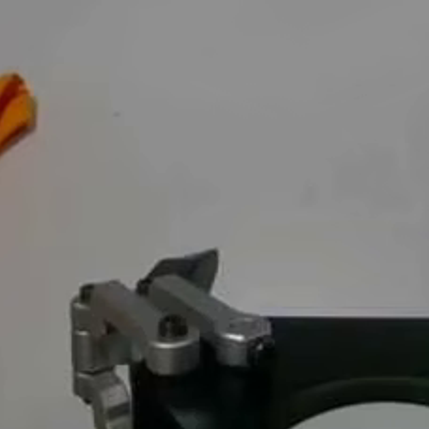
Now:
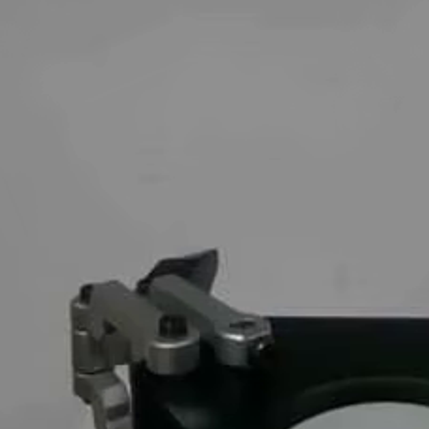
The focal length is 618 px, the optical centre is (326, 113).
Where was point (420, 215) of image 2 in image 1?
[388, 125]
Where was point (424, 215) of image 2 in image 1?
[392, 124]
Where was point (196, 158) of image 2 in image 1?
[163, 93]
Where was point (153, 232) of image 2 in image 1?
[127, 167]
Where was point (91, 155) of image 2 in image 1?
[56, 100]
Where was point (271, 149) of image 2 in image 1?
[237, 77]
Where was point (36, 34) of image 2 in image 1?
out of view
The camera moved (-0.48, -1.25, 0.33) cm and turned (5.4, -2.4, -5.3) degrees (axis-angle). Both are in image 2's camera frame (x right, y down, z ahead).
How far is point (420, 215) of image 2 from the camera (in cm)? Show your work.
Same point in image 1: (388, 125)
Lens distortion: small
Corrected for the turn = (388, 125) rotated by (-5.4, 2.4, 5.3) degrees = (411, 191)
Shift in y = 191 - 215 = -24 px
Pixels from centre = 191 - 113 = 78 px
Depth = (focal length * move down - pixels from centre * move ahead) / shift = (618 * (-1.25) - 78 * 0.33) / (-24) = (-772.5 - 25.74) / (-24) = -798.24 / (-24) = 33.3 cm
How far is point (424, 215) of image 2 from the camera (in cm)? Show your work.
Same point in image 1: (392, 124)
Lens distortion: small
Corrected for the turn = (392, 124) rotated by (-5.4, 2.4, 5.3) degrees = (415, 190)
Shift in y = 190 - 215 = -25 px
Pixels from centre = 190 - 113 = 77 px
Depth = (focal length * move down - pixels from centre * move ahead) / shift = (618 * (-1.25) - 77 * 0.33) / (-25) = (-772.5 - 25.41) / (-25) = -797.91 / (-25) = 31.9 cm
